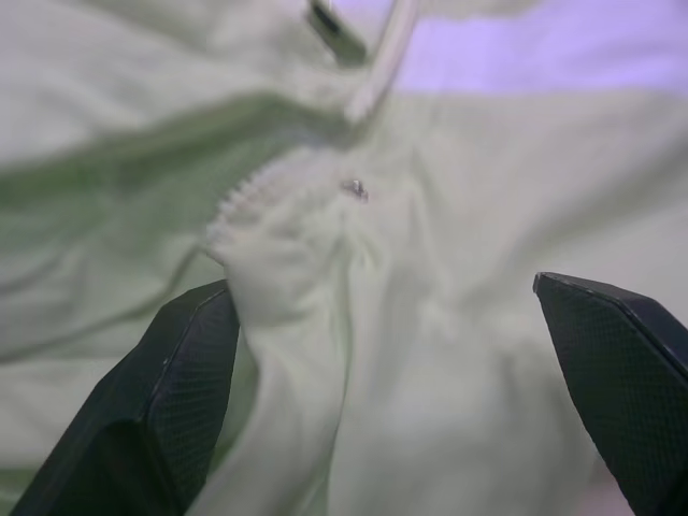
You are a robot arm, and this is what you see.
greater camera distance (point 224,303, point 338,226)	Point 338,226.
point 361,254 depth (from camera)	11.5 centimeters.
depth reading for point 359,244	11.7 centimeters.
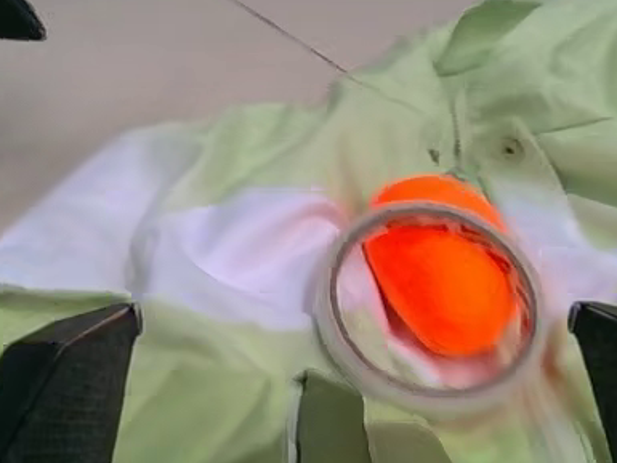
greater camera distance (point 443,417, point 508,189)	Point 508,189.
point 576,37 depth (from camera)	38.8 centimeters.
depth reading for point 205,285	21.3 centimeters.
